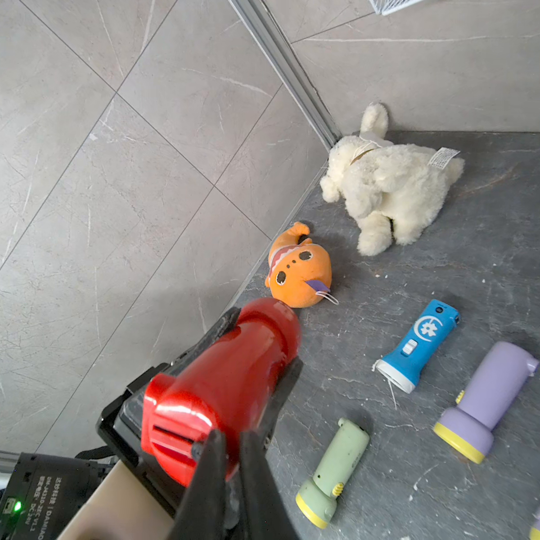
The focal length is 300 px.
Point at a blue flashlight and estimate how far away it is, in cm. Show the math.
Position in the image: (420, 343)
Edge pixels: (389, 382), (450, 305)
Size in the image = sqrt((450 - 389)^2 + (382 - 305)^2) = 98 px
Physical size: about 11.9 cm
Depth = focal length * physical size / size in the image = 300 * 11.9 / 98 = 36.4 cm
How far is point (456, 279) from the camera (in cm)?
41.5
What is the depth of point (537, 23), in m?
0.334
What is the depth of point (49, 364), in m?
0.657
